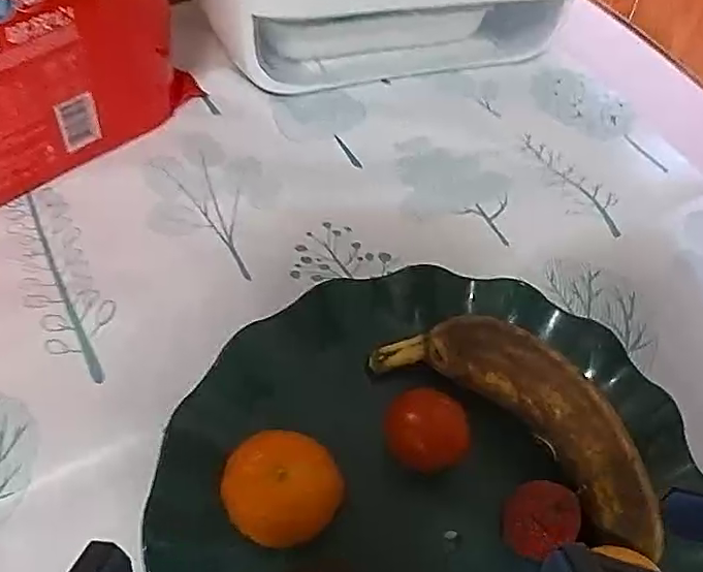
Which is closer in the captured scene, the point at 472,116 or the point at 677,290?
the point at 677,290

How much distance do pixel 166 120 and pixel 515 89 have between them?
0.804ft

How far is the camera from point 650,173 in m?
0.402

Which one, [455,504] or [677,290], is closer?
[455,504]

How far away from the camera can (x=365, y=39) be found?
0.406 meters

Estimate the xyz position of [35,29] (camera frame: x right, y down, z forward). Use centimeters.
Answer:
(-15.3, -13.4, 27.1)

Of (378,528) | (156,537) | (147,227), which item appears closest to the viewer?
(156,537)

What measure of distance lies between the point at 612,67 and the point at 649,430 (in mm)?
339

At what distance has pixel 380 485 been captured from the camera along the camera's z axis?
0.258 m

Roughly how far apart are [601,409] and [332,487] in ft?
0.388

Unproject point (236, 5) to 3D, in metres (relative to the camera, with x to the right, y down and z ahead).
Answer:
(-0.065, -0.167, 0.344)

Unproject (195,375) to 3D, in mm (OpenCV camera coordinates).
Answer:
(-73, 41, 291)

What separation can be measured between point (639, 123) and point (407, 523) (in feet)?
1.151

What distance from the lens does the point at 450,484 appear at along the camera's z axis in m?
0.259

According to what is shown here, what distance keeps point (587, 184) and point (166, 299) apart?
10.43 inches

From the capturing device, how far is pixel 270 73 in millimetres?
394

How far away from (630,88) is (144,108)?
0.365 m

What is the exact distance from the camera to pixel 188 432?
9.75 inches

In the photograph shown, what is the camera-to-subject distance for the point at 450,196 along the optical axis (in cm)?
36.8

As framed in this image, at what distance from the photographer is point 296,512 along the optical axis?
8.77 inches

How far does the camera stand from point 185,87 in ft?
1.345

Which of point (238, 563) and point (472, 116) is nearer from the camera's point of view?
point (238, 563)

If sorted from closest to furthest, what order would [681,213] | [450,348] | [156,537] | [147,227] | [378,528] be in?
1. [156,537]
2. [378,528]
3. [450,348]
4. [147,227]
5. [681,213]
